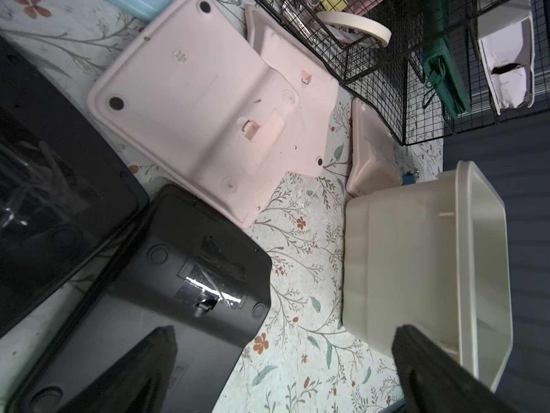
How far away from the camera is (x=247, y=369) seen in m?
0.21

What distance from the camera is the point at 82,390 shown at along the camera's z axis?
0.13 meters

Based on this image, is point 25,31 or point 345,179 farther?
point 345,179

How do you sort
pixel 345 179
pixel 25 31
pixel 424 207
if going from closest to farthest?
pixel 25 31 → pixel 424 207 → pixel 345 179

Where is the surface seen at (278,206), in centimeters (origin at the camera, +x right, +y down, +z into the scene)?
(0.5, 0.0, 24.6)

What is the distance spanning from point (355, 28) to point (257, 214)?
20.7 centimetres

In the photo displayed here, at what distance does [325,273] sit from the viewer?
290 mm

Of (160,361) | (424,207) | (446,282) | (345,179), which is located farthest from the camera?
(345,179)

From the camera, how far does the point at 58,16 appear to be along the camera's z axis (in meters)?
0.14

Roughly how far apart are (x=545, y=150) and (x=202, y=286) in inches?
33.56

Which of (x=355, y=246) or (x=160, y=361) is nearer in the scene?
(x=160, y=361)

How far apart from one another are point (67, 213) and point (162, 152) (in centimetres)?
6.1

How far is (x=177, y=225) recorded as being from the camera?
0.16 metres

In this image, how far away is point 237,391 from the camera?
0.669ft

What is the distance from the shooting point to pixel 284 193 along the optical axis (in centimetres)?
25.3

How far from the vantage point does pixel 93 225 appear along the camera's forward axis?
0.13 m

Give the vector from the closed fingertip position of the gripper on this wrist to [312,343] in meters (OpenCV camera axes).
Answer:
(0.042, 0.098, 0.173)

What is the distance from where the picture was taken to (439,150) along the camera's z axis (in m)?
0.64

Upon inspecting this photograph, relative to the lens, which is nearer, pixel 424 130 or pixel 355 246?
pixel 355 246

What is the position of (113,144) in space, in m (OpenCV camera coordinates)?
(-0.107, -0.039, 0.157)

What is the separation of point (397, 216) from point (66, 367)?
0.919 ft

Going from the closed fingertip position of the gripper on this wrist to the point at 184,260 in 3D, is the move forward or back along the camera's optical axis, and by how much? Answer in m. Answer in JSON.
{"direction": "forward", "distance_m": 0.054}

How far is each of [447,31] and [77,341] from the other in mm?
386

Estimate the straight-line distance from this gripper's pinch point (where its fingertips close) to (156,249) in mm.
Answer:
91

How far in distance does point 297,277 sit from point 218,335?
112mm

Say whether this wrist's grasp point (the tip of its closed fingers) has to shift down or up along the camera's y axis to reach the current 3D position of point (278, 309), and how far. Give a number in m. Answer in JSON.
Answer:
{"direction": "down", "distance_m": 0.049}

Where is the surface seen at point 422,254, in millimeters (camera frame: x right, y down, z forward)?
(139, 42, 213)
